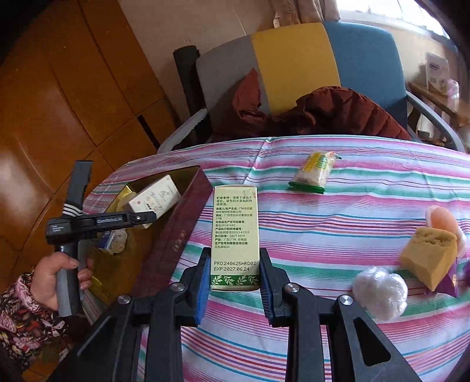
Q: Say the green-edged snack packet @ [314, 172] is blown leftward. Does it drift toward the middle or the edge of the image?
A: the middle
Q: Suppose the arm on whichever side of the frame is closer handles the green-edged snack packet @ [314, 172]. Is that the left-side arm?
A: no
